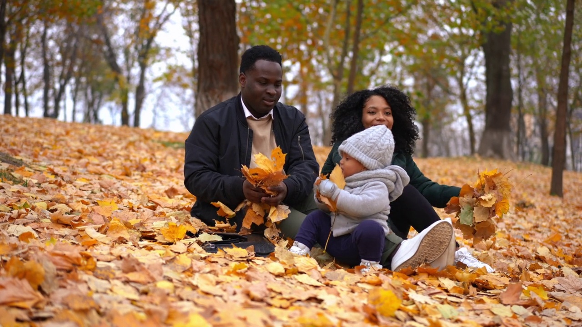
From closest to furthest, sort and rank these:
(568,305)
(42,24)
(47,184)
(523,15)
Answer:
(568,305)
(47,184)
(523,15)
(42,24)

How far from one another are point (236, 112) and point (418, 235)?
5.32 ft

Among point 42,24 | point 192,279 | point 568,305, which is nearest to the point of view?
point 192,279

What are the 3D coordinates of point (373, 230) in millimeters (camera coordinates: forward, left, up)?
(2951, -487, -398)

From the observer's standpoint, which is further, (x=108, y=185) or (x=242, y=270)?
(x=108, y=185)

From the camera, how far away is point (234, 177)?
350 centimetres

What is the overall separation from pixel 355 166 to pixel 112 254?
4.93ft

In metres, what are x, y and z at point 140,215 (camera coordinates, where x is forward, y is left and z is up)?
(3.70, 1.12, -0.39)

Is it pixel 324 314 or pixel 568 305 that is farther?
pixel 568 305

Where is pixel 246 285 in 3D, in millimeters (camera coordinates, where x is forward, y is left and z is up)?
(2355, 209, -577)

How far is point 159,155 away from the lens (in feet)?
26.9

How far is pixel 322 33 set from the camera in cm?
1655

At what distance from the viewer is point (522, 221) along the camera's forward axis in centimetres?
652

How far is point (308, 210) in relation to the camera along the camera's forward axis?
3.80m

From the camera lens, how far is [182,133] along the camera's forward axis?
41.3ft

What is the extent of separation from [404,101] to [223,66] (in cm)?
524

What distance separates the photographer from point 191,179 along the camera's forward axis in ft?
11.8

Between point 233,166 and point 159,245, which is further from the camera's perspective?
point 233,166

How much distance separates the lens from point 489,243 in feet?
15.1

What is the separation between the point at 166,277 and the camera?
2.36 meters

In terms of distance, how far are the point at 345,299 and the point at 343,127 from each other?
1833mm

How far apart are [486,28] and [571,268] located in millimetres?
10168

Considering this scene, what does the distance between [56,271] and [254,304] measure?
84 cm
